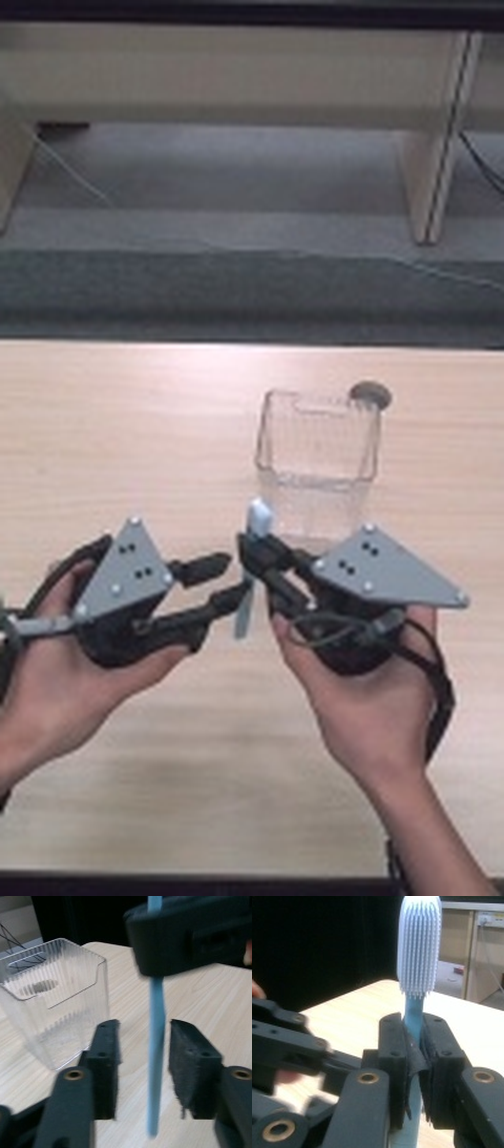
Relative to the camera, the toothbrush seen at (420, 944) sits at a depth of 8.2cm.
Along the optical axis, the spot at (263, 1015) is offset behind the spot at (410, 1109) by 5.8cm.
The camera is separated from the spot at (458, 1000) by 54.0cm.
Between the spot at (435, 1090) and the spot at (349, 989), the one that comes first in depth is the spot at (435, 1090).
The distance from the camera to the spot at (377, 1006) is 53.2cm.
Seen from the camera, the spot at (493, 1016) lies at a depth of 47.6cm.
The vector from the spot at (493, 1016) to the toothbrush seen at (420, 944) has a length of 44.1cm.
